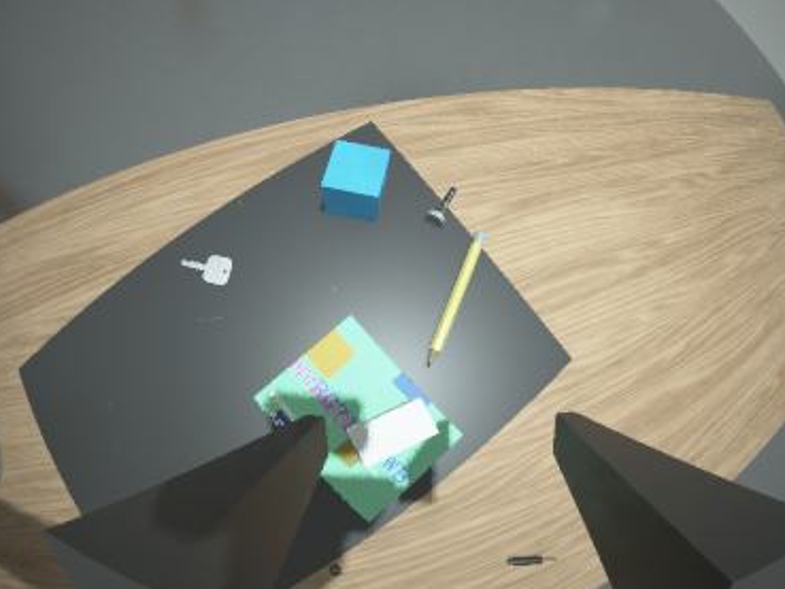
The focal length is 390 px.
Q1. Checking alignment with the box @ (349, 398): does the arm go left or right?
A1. left

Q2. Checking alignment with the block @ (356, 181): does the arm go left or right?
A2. left

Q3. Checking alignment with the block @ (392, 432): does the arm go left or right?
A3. left

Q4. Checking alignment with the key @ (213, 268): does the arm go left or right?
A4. left

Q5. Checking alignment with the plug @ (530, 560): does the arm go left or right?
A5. right

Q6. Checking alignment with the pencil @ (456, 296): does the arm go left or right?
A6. right

